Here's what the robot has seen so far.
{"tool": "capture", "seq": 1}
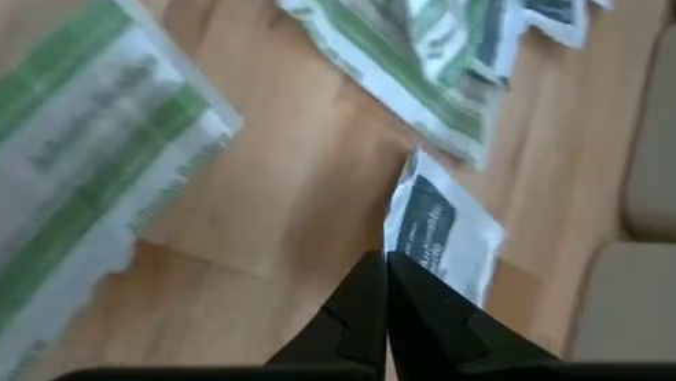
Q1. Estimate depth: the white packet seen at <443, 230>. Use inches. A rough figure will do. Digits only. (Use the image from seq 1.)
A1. 5

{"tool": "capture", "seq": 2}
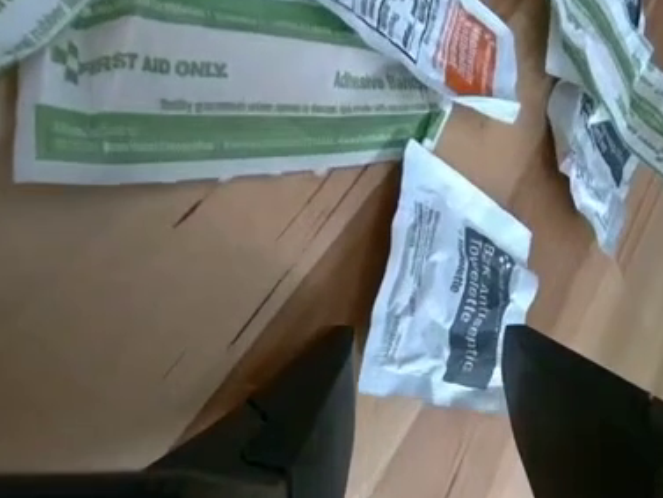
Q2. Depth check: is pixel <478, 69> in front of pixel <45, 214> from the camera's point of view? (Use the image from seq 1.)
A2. No

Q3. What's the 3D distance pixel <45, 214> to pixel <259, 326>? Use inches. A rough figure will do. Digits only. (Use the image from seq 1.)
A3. 2

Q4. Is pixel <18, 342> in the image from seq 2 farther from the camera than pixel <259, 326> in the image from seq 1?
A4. No

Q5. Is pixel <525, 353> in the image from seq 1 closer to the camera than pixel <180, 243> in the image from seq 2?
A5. Yes

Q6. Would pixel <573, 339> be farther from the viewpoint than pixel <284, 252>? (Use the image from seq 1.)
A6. Yes

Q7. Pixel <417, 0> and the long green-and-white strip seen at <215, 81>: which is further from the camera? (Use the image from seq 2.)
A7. pixel <417, 0>

